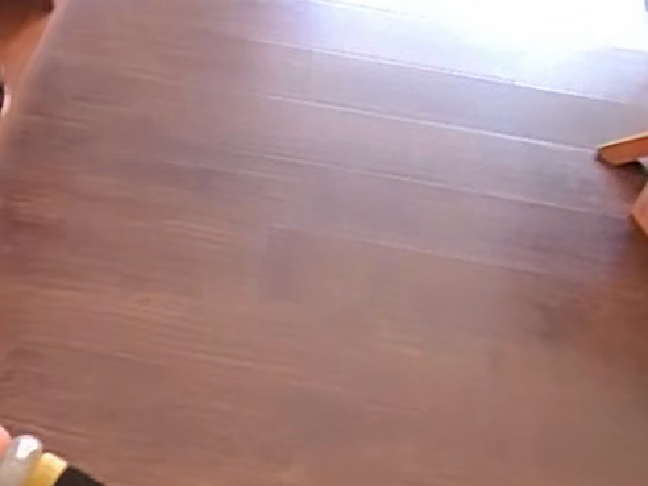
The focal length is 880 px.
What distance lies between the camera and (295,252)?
5.338 feet

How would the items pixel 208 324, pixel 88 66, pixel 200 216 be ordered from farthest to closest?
pixel 88 66, pixel 200 216, pixel 208 324

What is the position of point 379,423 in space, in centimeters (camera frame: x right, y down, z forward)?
(9.0, 29.4, 143.7)

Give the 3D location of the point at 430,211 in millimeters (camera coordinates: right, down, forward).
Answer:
(202, -60, 1713)

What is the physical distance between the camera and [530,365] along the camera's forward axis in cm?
156.8

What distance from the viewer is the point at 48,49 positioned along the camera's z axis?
1.810 m

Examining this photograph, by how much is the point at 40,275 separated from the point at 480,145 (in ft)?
2.953

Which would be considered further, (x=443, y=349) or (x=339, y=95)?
(x=339, y=95)

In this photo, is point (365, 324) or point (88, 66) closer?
point (365, 324)

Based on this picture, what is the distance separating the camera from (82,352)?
148.2 cm

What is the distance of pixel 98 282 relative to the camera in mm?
1537

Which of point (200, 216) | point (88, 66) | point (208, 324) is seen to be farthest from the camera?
point (88, 66)

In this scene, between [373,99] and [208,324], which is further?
[373,99]

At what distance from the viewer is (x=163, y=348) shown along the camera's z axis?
4.872 ft

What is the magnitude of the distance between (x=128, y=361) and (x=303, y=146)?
0.574 meters

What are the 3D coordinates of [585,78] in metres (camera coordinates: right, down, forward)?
(0.596, -0.376, 2.069)

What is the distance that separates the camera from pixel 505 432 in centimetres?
148.3

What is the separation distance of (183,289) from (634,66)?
3.874 feet

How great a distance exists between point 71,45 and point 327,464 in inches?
40.25

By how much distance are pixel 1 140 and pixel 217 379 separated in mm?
641

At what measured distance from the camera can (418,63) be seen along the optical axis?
194.0 cm

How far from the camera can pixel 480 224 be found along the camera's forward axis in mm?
1708

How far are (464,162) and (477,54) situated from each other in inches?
12.29
